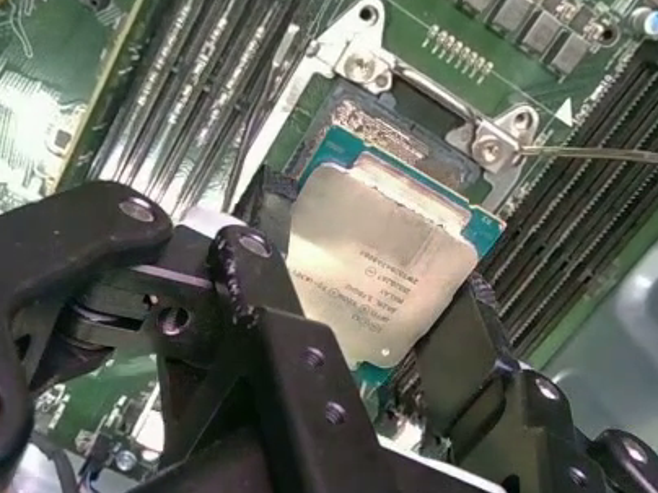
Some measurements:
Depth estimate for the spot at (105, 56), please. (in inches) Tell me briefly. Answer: Depth: 7.5 inches.
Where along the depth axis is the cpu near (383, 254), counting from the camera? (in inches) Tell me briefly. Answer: Somewhere near 5.7 inches.
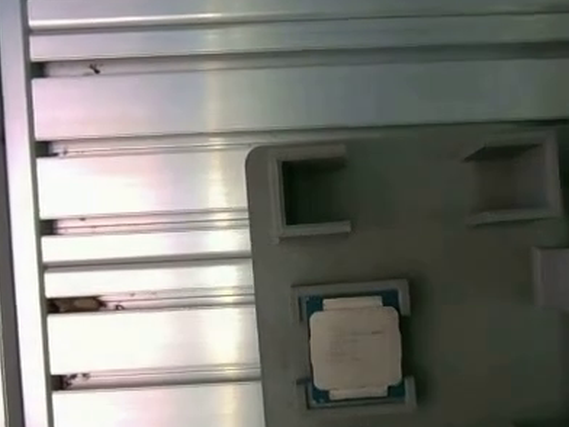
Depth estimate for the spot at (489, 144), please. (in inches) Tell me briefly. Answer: Depth: 10.1 inches.
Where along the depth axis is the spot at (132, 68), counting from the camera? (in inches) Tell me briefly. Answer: Somewhere near 12.0 inches.
